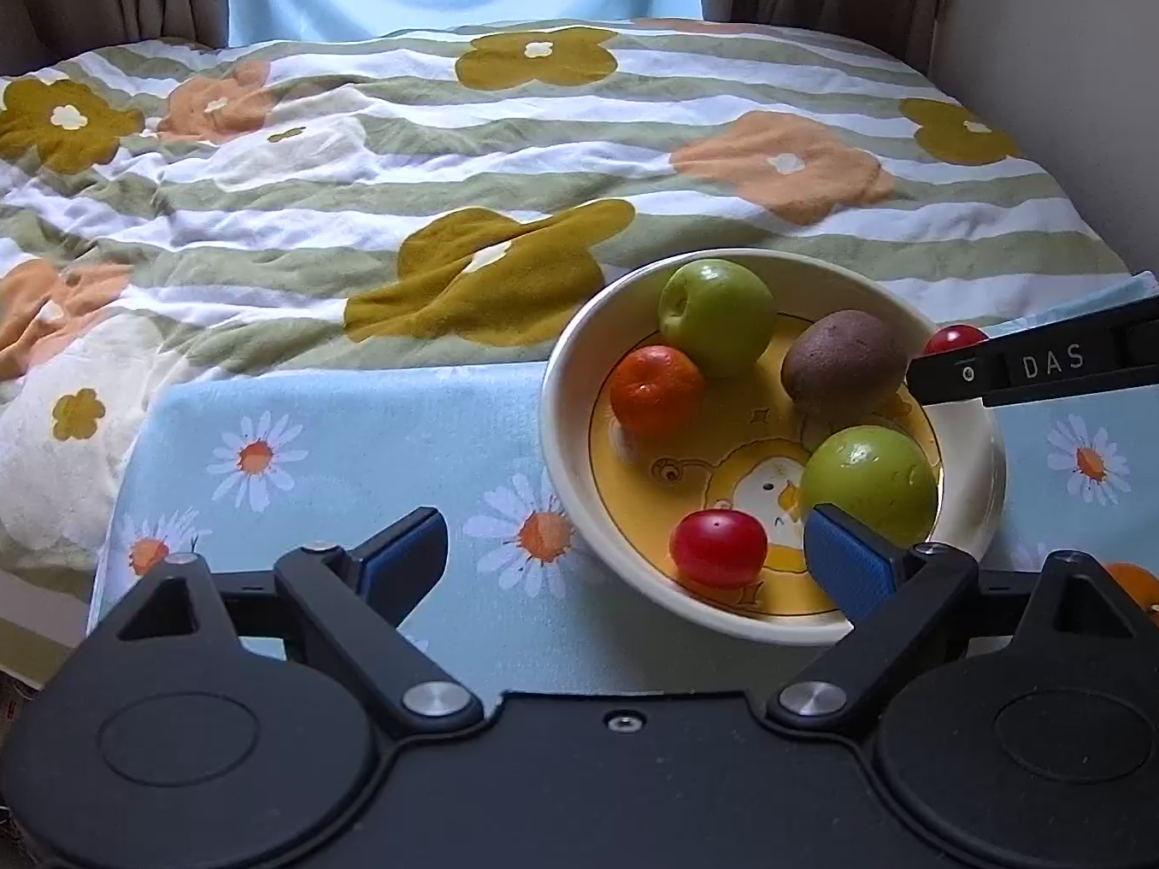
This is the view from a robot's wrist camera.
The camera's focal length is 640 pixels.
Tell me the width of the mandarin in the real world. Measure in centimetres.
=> 3.9 cm
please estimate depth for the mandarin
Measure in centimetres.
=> 25.6 cm
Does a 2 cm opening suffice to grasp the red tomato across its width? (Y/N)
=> N
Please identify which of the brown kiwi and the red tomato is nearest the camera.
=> the red tomato
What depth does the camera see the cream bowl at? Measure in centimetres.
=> 24.5 cm
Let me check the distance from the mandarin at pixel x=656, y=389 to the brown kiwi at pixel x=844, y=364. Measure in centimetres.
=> 8.3 cm
